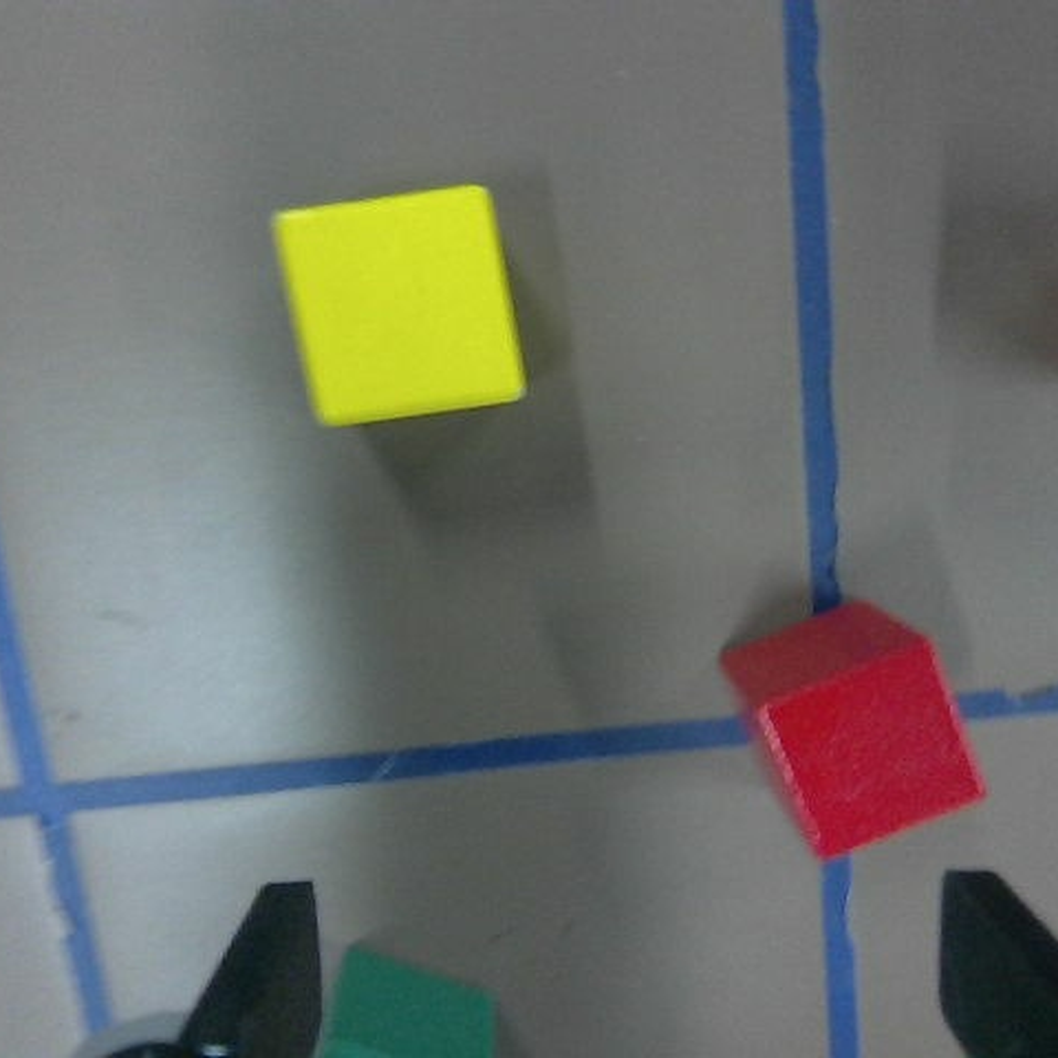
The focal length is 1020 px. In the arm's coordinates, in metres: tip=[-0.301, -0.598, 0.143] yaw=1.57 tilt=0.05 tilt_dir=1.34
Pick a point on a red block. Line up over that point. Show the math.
Red block: at (851, 706)
Spot straight below the gripper: (561, 665)
Gap right in the image ≈ 0.071 m
Gap up in the image ≈ -0.001 m
Image right, in the arm's axes = (cos(yaw), sin(yaw)) = (cos(1.57), sin(1.57)) = (0.001, 1.000)
Image up, in the arm's axes = (-sin(yaw), cos(yaw)) = (-1.000, 0.001)
Move = gap right × image right + gap up × image up = 0.071 × (0.001, 1.000) + (-0.001) × (-1.000, 0.001) = (0.001, 0.071) m
Target = tip + move = (-0.301, -0.598) + (0.001, 0.071) = (-0.300, -0.527) m
Distance to move = √(0.001² + 0.071²) = 0.071 m
Lined up already (within 0.02 m)? 0.071 ≥ 0.02, so no
